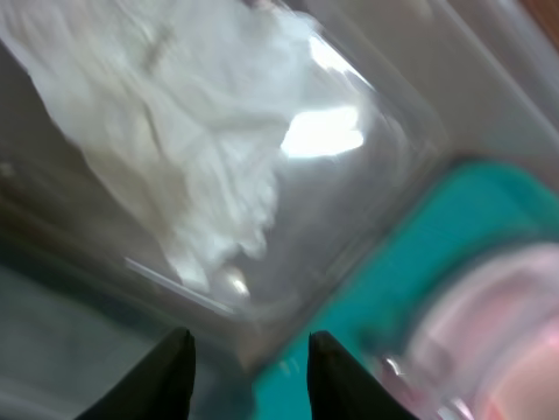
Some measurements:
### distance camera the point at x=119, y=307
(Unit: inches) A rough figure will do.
about 9in

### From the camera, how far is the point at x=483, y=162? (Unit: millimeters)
about 242mm

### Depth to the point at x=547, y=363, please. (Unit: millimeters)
about 270mm

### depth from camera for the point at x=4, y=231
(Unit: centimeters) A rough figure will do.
about 19cm

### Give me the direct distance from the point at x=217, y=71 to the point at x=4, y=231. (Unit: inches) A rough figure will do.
about 6in

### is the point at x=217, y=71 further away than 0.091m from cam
yes

